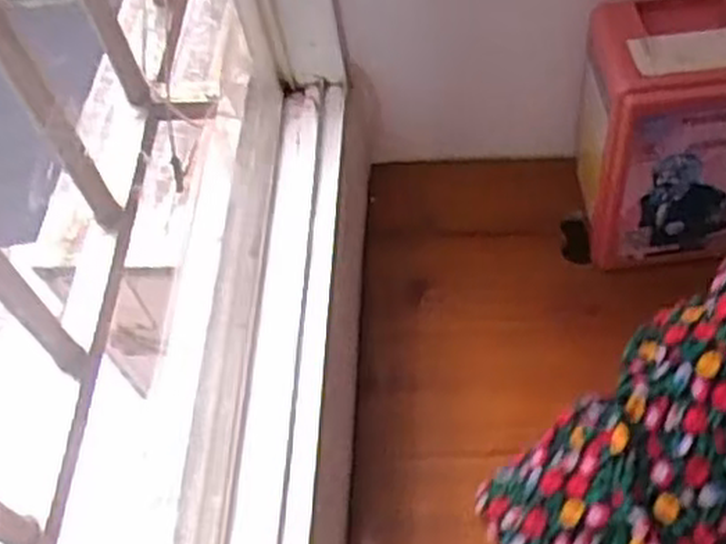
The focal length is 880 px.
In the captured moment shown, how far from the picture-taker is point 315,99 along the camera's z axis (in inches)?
28.39

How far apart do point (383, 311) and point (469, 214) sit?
0.118 m

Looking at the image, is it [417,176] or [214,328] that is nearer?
[214,328]

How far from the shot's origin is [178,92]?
78.2 centimetres

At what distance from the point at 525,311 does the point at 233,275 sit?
0.258 meters

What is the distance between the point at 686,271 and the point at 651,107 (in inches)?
8.45

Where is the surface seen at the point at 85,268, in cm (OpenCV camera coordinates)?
(-22.0, -0.4, 74.7)

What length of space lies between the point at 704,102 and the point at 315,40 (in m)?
0.306

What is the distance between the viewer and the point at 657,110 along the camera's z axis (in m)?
0.579

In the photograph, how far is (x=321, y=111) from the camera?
2.342 ft

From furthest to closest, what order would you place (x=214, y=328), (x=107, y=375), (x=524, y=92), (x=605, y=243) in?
(x=107, y=375)
(x=524, y=92)
(x=605, y=243)
(x=214, y=328)

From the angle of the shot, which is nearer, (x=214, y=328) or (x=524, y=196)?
(x=214, y=328)

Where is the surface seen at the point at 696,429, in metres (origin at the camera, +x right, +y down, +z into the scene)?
(0.123, 0.059, 0.317)

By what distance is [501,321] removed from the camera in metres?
0.745

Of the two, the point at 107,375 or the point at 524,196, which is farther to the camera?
the point at 107,375

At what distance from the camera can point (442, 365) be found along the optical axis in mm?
733

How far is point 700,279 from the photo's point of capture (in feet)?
2.435

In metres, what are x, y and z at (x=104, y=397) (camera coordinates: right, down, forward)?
(-0.520, 0.254, 1.917)

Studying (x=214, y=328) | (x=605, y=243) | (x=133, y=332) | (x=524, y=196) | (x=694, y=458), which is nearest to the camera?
(x=694, y=458)

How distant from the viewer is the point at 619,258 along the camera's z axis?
73.0cm

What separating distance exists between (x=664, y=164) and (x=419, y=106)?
1.041 ft

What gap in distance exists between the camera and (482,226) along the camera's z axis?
78.8cm
